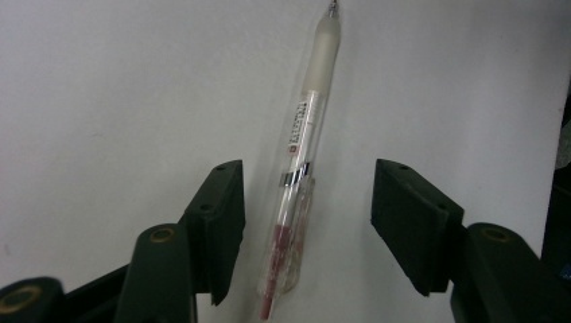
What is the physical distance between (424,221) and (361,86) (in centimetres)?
8.6

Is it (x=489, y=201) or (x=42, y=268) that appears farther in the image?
(x=489, y=201)

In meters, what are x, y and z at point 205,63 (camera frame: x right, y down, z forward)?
(-0.037, -0.046, 0.136)

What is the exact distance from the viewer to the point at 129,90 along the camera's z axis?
0.427ft

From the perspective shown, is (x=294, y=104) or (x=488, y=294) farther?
(x=294, y=104)

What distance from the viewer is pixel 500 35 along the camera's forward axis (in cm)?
15.7

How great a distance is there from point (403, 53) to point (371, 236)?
0.306 feet

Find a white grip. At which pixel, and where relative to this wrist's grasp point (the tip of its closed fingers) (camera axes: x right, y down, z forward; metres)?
(323,57), offset (0.009, -0.058, 0.028)

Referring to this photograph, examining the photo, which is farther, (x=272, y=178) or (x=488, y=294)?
(x=272, y=178)

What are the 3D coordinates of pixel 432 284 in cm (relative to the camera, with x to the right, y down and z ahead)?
(3.8, 3.1, 7.4)

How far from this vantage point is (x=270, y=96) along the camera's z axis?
0.137 meters

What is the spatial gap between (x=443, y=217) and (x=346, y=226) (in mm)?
63

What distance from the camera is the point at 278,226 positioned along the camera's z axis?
0.124 meters

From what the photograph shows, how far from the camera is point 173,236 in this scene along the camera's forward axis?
6.4 cm

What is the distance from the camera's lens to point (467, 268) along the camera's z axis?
6.3 cm

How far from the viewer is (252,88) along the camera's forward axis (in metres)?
0.136

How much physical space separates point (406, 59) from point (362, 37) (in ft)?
0.081

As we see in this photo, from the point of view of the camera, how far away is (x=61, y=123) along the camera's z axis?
0.408ft
